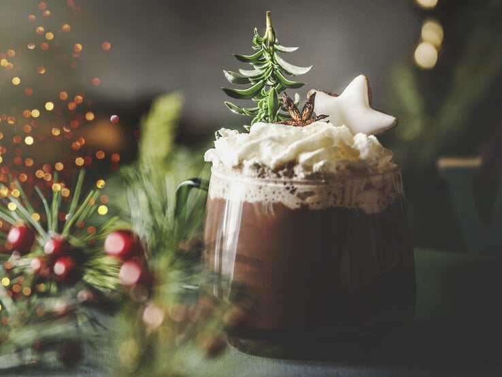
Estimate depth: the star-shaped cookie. 42.2 centimeters.
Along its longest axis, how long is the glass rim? 7.7 centimeters.
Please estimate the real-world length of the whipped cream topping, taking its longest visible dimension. 7.5 centimeters.
